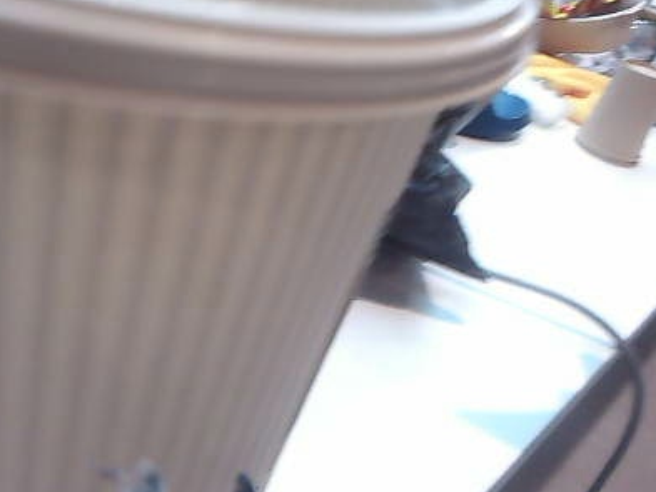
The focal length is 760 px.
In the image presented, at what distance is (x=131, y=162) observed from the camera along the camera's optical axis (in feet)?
0.44

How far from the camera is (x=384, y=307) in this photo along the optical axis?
0.52 m

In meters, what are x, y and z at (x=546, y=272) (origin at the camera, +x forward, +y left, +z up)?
(0.618, -0.172, -0.020)

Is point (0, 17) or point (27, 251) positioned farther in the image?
point (27, 251)

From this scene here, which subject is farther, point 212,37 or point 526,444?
point 526,444

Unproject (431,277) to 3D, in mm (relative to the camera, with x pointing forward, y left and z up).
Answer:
(569, -76, -23)

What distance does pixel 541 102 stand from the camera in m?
0.91

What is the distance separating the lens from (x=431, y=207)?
491 mm

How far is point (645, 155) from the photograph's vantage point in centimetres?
90.9

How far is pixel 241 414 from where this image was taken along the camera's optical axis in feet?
0.67

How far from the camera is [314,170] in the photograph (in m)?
0.15

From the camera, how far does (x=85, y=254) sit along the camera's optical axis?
0.15 metres

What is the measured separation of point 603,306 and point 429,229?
0.18 meters

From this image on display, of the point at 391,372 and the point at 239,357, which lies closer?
the point at 239,357

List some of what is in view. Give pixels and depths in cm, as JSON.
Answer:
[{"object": "trash can", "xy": [57, 304], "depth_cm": 15.4}]

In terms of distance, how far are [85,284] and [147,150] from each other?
35mm

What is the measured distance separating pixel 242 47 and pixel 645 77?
31.26 inches

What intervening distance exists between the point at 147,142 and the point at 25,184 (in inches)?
0.94
